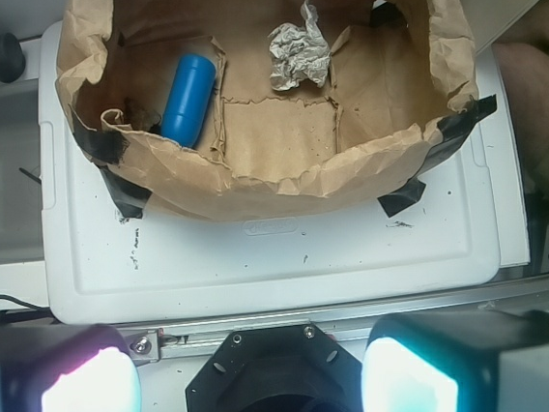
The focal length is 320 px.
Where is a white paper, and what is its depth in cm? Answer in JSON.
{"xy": [298, 54], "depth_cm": 26.5}
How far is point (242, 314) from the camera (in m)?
0.277
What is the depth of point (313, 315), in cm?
27.4
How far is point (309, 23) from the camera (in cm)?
25.4
